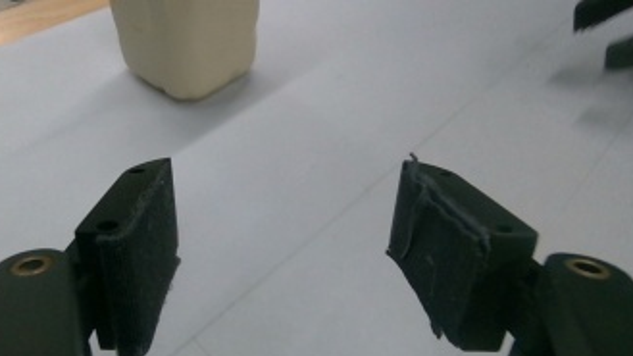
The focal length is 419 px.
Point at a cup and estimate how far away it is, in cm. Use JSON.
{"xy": [187, 43], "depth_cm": 25.8}
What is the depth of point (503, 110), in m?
0.313
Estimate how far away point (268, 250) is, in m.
0.225
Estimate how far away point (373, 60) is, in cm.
34.7
